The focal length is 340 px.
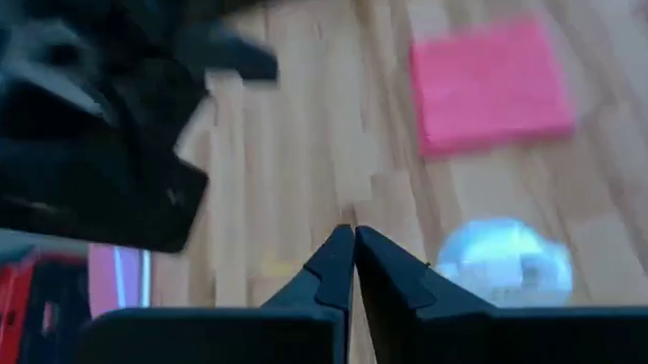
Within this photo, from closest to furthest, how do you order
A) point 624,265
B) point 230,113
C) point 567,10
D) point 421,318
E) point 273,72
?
point 421,318 → point 273,72 → point 624,265 → point 567,10 → point 230,113

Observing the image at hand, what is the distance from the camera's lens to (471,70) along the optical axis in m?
0.408

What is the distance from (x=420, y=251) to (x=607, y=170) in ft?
0.650

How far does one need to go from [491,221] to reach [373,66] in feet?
0.841

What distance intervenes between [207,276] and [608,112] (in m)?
0.500

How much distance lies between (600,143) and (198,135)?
20.58 inches

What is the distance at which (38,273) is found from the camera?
1.287 meters

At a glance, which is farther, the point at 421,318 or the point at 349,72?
the point at 349,72

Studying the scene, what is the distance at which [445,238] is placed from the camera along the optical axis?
0.355 metres

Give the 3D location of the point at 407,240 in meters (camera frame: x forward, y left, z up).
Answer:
(0.369, -0.092, -0.065)

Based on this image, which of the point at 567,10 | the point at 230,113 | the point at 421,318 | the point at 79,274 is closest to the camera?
the point at 421,318

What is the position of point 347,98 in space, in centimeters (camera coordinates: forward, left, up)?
(46.0, -3.2, 11.5)

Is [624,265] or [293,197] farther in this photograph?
[293,197]

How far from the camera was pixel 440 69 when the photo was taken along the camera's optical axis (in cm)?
41.9

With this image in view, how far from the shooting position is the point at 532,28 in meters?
0.399

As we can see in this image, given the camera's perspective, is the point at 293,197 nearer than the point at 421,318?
No

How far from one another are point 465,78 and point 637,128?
0.175 meters

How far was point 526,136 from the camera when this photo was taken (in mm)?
360

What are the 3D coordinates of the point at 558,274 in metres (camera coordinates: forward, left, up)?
(0.303, -0.217, -0.086)

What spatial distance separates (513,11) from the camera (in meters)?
0.417

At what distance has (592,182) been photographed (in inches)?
12.76

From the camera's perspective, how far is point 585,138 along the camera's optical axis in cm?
33.9

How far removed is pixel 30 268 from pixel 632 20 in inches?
71.33
